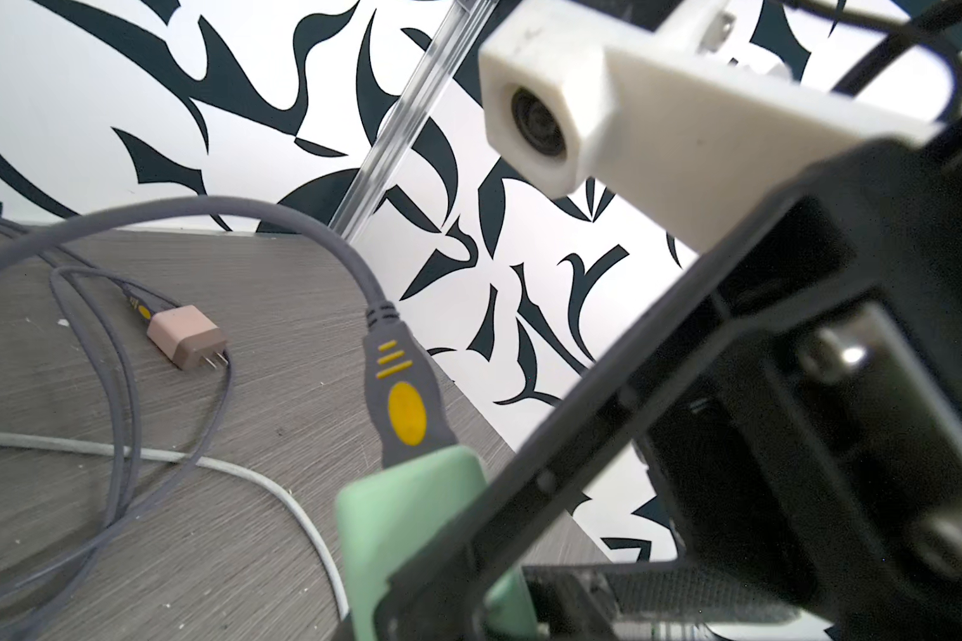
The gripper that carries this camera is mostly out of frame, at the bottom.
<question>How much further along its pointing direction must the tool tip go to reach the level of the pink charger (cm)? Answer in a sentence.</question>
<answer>Along the tool axis, the pink charger sits beyond the tool tip by 26.8 cm.</answer>
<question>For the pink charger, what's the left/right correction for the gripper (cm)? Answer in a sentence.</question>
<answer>To be in line with the pink charger, the fingertips should slide 23.6 cm left.</answer>
